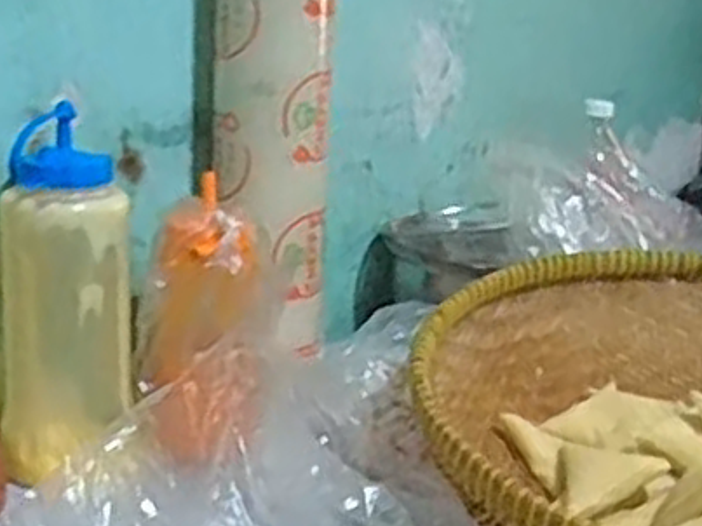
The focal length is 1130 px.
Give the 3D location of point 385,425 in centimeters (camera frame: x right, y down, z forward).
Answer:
(2.5, 11.5, 79.2)

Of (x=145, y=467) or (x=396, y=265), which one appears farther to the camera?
(x=396, y=265)

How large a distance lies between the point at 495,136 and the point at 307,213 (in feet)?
1.42

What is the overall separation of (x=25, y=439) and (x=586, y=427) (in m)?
0.38

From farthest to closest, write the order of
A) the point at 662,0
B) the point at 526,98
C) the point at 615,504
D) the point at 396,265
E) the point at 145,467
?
the point at 662,0 > the point at 526,98 > the point at 396,265 > the point at 615,504 > the point at 145,467

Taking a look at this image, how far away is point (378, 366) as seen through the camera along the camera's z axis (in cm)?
86.5

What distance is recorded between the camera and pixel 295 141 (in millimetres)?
867

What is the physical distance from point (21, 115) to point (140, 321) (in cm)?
15.7

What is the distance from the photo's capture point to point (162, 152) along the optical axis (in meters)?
0.88

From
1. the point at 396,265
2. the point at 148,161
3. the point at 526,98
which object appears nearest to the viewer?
the point at 148,161

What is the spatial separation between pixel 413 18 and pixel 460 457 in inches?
24.22

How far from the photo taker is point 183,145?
893mm

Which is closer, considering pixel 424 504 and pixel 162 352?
pixel 424 504

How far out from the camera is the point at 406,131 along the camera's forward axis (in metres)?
1.14

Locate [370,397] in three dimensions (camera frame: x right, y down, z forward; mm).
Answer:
(14, 99, 825)

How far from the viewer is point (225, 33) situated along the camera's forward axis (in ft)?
2.80

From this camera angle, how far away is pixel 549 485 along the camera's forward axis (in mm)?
748

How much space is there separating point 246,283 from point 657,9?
1.00 m

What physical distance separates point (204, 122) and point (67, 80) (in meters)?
0.13

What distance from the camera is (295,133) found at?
865 millimetres

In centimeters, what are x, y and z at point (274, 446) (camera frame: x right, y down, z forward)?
(-5.0, 12.1, 74.3)

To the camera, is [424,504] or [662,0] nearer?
[424,504]

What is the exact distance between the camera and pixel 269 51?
84.9cm
